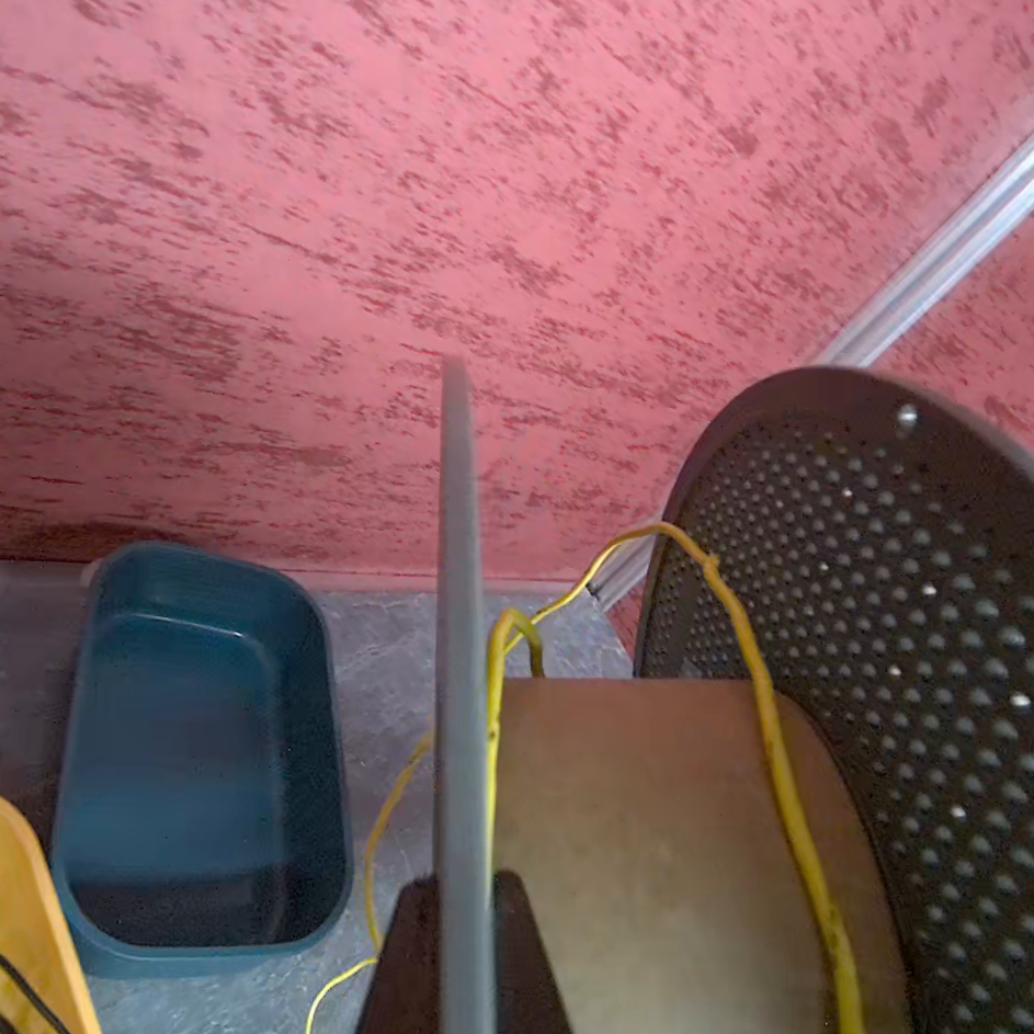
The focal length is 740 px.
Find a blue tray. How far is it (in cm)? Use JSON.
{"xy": [199, 845], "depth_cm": 45.5}
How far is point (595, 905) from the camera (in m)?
0.10
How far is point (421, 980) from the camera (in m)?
0.07
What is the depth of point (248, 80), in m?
0.35
